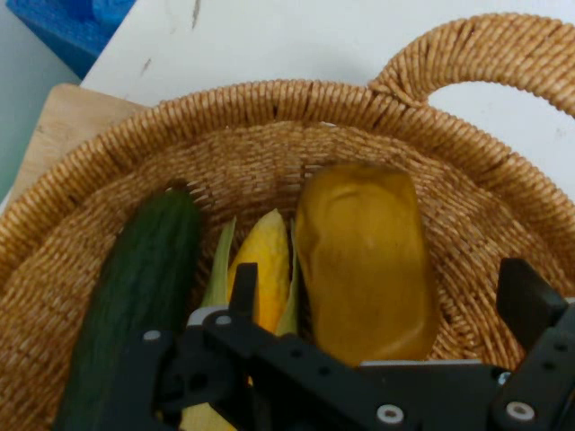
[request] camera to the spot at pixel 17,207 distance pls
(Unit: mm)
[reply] 216 mm.
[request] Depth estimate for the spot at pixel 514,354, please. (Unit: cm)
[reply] 25.0 cm.
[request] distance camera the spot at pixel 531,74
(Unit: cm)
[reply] 17.2 cm.
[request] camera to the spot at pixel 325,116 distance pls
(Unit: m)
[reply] 0.231 m.
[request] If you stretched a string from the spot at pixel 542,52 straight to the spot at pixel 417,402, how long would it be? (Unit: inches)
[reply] 4.8 in.
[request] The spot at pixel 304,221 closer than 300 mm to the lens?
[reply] Yes.
